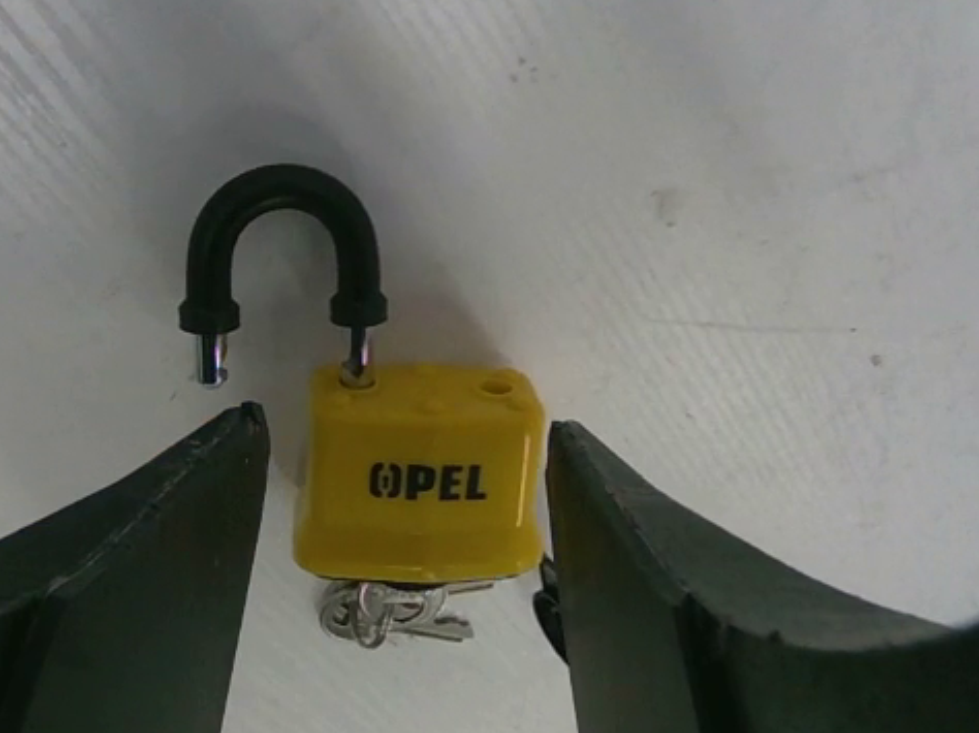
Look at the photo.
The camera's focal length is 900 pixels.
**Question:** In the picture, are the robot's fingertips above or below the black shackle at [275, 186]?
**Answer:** below

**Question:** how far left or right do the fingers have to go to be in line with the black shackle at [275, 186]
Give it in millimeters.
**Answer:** 22 mm to the left

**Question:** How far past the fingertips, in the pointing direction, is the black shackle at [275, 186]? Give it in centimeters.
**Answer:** 3.4 cm

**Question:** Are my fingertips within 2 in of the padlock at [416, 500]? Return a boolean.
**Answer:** true

